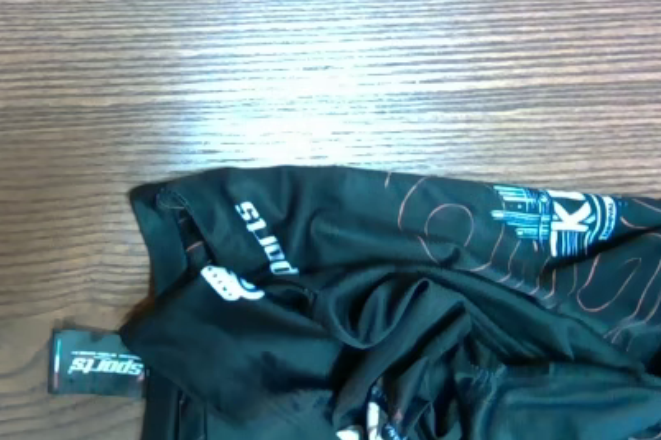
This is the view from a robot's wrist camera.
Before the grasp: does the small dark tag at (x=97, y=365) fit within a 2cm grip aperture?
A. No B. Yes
A. No
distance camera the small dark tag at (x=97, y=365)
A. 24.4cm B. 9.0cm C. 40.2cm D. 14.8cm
A. 24.4cm
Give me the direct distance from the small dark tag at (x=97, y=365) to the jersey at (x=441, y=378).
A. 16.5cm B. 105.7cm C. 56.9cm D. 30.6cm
A. 16.5cm
